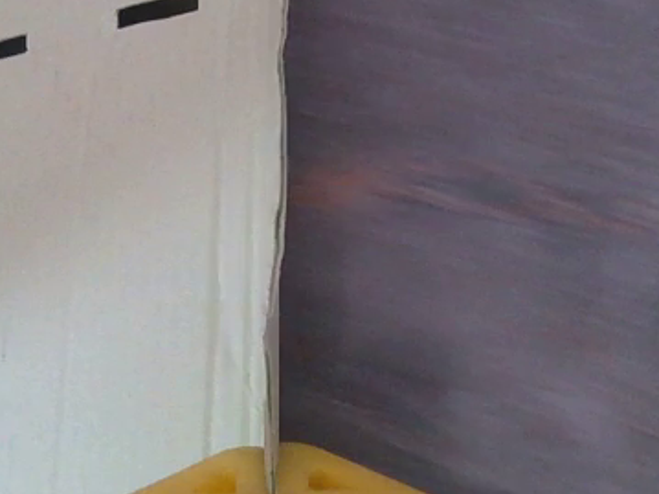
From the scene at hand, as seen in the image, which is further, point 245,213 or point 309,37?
point 309,37

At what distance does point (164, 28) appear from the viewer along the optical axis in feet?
0.503

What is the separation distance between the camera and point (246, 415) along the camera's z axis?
135 mm

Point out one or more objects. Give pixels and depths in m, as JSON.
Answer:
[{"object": "box", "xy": [44, 289], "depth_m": 0.147}]

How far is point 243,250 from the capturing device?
14.2 cm

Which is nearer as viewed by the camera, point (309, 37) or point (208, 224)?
point (208, 224)

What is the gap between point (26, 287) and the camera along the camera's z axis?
0.148 meters

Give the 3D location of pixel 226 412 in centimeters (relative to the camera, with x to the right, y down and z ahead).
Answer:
(-2.0, 3.1, 13.6)

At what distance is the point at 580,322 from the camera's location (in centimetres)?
15.0

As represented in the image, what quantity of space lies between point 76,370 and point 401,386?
6.6 cm

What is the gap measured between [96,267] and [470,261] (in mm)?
78

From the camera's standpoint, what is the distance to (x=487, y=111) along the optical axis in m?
0.159

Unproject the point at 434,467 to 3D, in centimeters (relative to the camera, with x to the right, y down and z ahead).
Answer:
(2.0, 4.3, 14.6)

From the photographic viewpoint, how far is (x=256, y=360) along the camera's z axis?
0.138 metres

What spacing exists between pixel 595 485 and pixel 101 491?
95 millimetres

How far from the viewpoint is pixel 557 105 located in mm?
159

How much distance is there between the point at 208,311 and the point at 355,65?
0.216 feet

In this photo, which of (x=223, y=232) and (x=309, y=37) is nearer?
(x=223, y=232)
